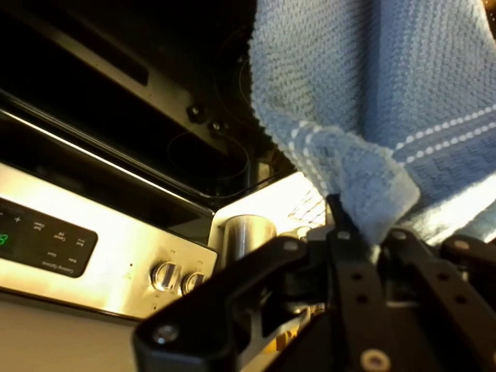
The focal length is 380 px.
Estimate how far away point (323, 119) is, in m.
0.176
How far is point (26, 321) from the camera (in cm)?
57.4
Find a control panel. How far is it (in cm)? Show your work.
Location: (29, 233)
Opposite edges: (6, 259), (25, 207)
Size in pixels = √((25 - 6)² + (259 - 207)²) = 55 px
True size ≈ 7.5 cm
Depth = focal length · true size / size in pixels = 380 · 7.5 / 55 = 51.8 cm
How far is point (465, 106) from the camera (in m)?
0.170
